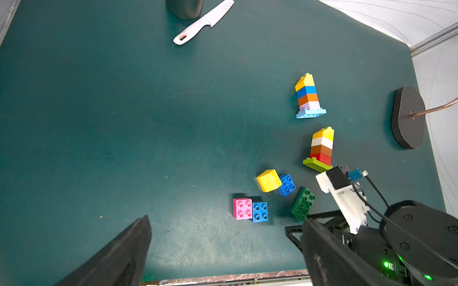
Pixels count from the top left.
Lateral shift needed to align the end effector with the yellow brick at x=269, y=181 (inches)? Use signs: + is right. Answer: 3.3
Lateral shift needed to align the end effector with the blue brick at x=287, y=188 (inches)? Count right as positive. Answer: 4.9
Lateral shift needed to align the end effector with the green brick at x=306, y=199 (inches)? Use signs: + is right. Answer: 6.7
